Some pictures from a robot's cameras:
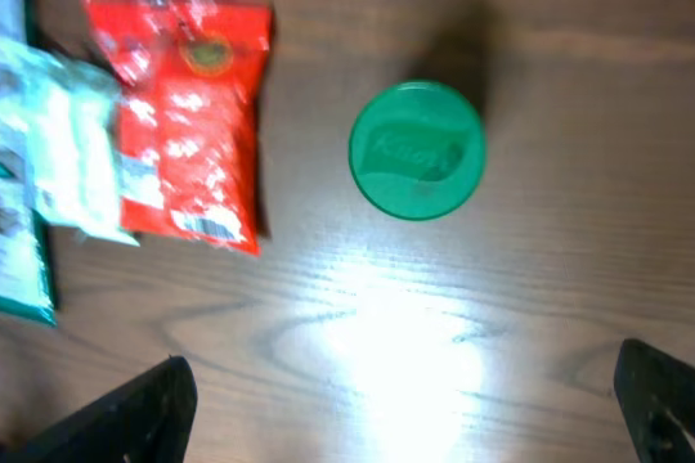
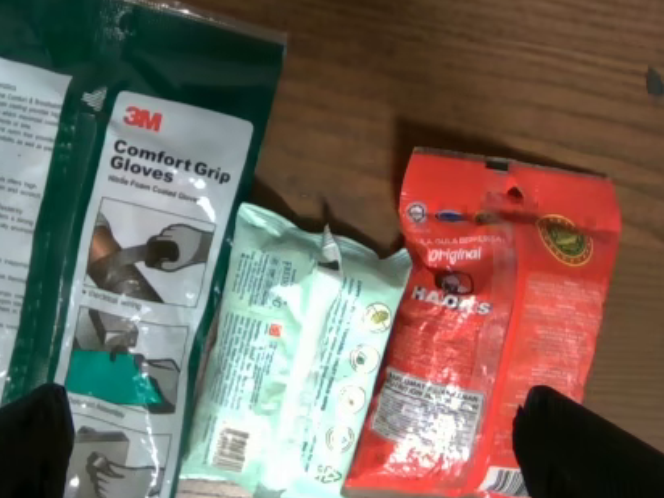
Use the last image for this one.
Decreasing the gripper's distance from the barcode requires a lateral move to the left.
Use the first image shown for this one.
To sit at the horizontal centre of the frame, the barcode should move right.
